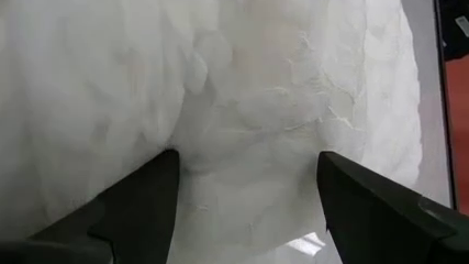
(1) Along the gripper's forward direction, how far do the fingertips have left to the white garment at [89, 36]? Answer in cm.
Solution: 0.6
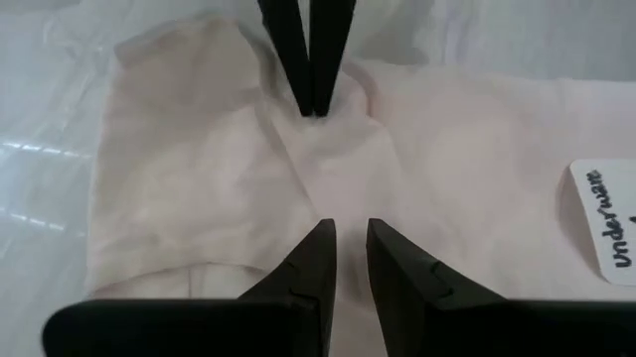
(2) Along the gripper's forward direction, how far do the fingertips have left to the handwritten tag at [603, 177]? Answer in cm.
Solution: 2.6
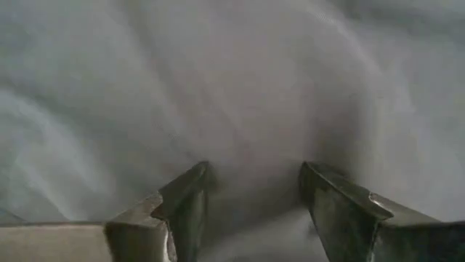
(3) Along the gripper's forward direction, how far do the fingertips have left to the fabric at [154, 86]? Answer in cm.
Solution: 1.0
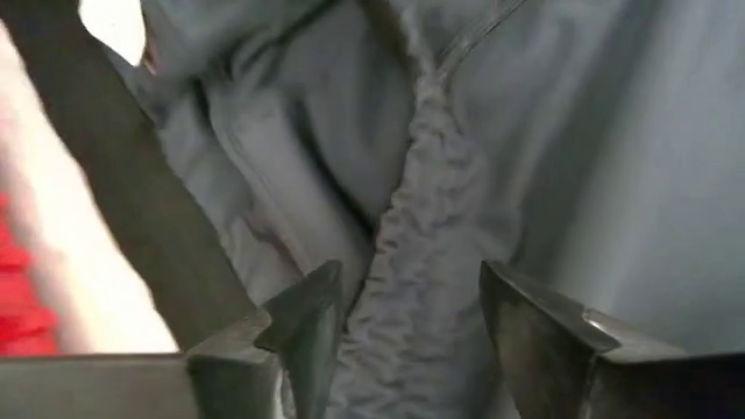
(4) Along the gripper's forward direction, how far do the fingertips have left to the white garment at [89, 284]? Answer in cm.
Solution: 6.0
